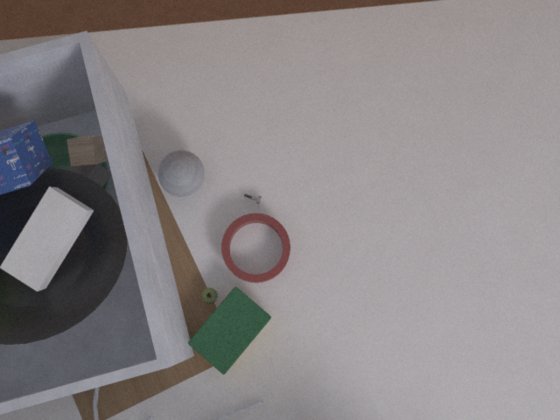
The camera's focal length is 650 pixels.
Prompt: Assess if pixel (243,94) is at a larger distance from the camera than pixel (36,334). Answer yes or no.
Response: Yes

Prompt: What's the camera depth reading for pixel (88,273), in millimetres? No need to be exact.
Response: Approximately 780 mm

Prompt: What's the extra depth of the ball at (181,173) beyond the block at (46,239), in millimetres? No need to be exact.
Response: Approximately 141 mm

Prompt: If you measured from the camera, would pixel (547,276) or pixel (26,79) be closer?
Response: Pixel (26,79)

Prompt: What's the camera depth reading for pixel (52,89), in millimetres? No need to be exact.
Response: Approximately 852 mm

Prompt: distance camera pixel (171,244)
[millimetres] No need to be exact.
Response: Approximately 933 mm

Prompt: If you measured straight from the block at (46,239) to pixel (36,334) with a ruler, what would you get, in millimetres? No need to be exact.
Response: Approximately 110 mm

